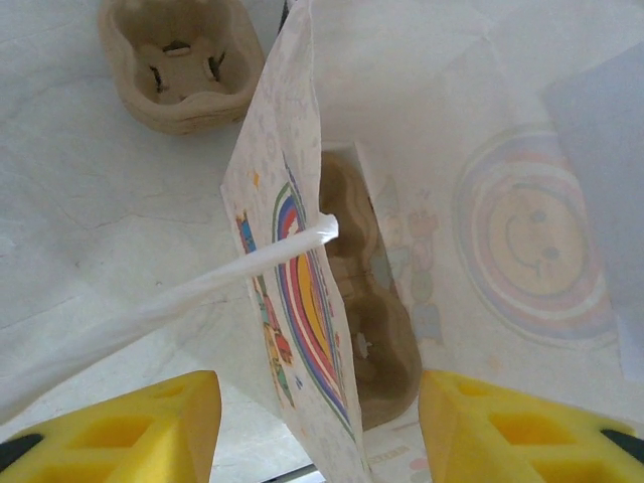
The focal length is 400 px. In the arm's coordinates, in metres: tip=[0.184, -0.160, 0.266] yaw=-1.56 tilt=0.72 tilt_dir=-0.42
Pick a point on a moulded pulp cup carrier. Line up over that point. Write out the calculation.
Moulded pulp cup carrier: pixel (372, 331)
Spot straight below the gripper: (214, 339)
Gap right in the picture ≈ 0.122 m
Gap up in the picture ≈ 0.005 m
Picture right, in the arm's axes = (cos(yaw), sin(yaw)) = (cos(-1.56), sin(-1.56)) = (0.011, -1.000)
Picture up, in the arm's axes = (-sin(yaw), cos(yaw)) = (1.000, 0.011)
Move = gap right × picture right + gap up × picture up = 0.122 × (0.011, -1.000) + 0.005 × (1.000, 0.011) = (0.006, -0.122) m
Goal = tip + move = (0.184, -0.160) + (0.006, -0.122) = (0.190, -0.282) m
Distance to move = √(0.006² + (-0.122)²) = 0.122 m
Already lined up (within 0.02 m)? 0.122 ≥ 0.02, so no
